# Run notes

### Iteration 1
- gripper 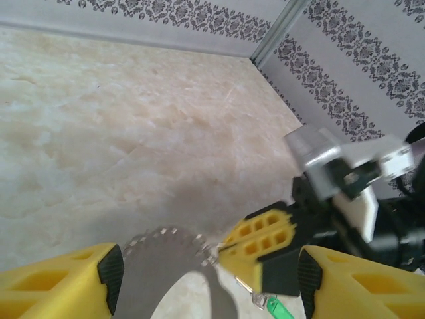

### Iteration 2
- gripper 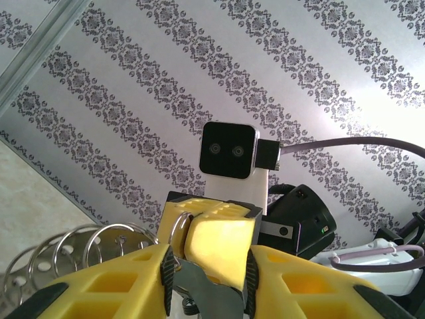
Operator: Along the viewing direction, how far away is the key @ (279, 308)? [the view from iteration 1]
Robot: Around 33.3cm.
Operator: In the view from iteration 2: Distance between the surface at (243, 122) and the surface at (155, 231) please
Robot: Around 37.3cm.
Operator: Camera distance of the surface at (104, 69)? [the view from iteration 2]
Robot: Around 65.0cm.
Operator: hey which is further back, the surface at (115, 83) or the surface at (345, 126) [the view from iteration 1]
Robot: The surface at (345, 126).
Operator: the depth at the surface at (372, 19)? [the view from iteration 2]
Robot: Around 61.8cm.
